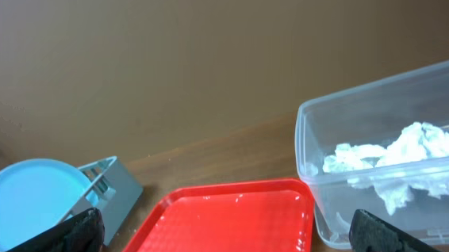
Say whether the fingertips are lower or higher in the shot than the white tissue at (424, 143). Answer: lower
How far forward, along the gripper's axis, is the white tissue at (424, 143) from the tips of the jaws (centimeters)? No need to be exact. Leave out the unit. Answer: 21
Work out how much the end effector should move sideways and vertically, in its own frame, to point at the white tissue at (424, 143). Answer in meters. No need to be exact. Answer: right by 0.24 and down by 0.08
